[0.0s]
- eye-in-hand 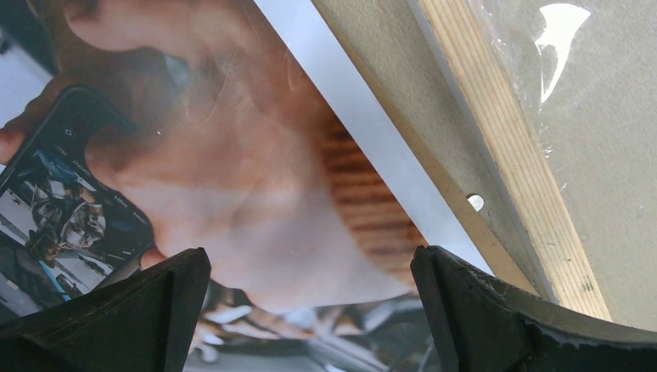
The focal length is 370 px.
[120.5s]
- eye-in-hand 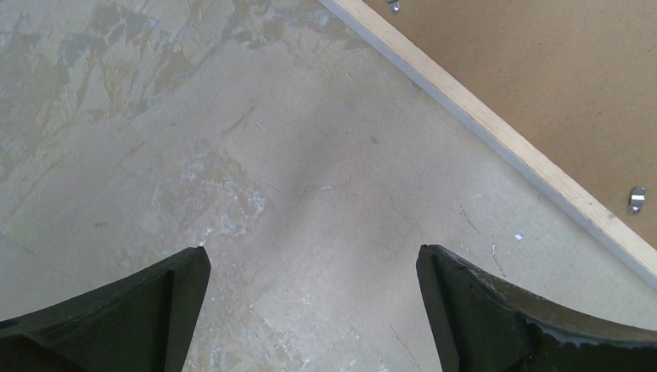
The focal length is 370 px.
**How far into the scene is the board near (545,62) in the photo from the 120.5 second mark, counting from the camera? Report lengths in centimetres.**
28.3 cm

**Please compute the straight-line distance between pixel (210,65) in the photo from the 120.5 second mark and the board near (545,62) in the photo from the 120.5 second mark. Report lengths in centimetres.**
26.7 cm

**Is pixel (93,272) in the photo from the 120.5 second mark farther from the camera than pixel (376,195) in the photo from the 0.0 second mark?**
yes

